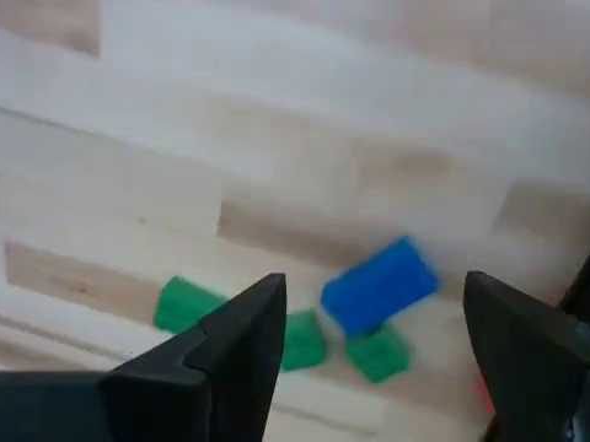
For the spot at x=137, y=220 and the spot at x=91, y=38, whose distance to the camera is larger?
A. the spot at x=91, y=38
B. the spot at x=137, y=220
B
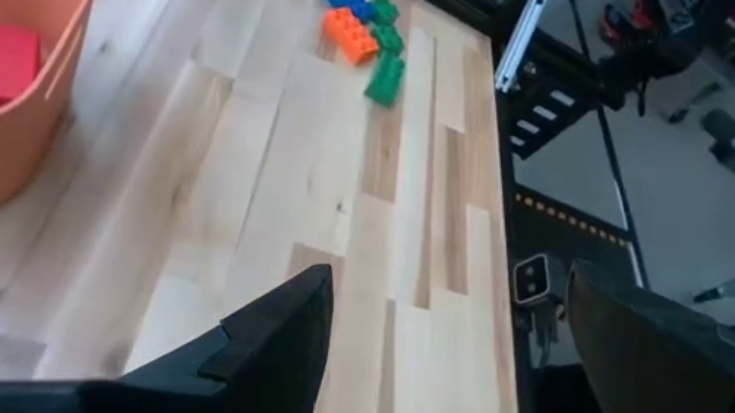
For the spot at x=314, y=245 and the spot at x=583, y=72, whose distance to the camera is larger?
A. the spot at x=314, y=245
B. the spot at x=583, y=72
B
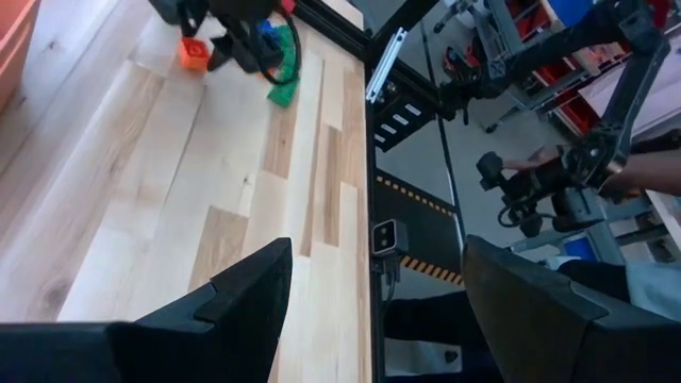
For the spot at x=26, y=225 and the spot at x=436, y=34, whose distance to the camera is larger?
A. the spot at x=26, y=225
B. the spot at x=436, y=34
B
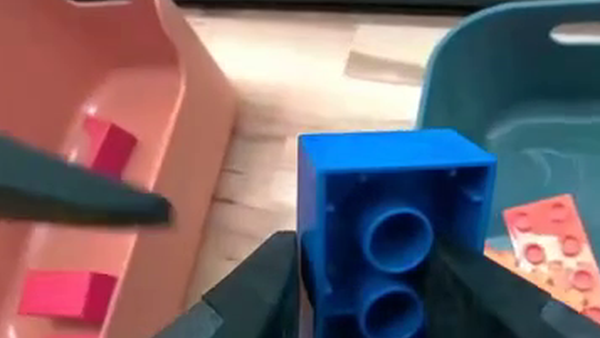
For the spot at x=489, y=61 and the spot at x=323, y=19, whose distance to the camera is larger?
A. the spot at x=323, y=19
B. the spot at x=489, y=61
A
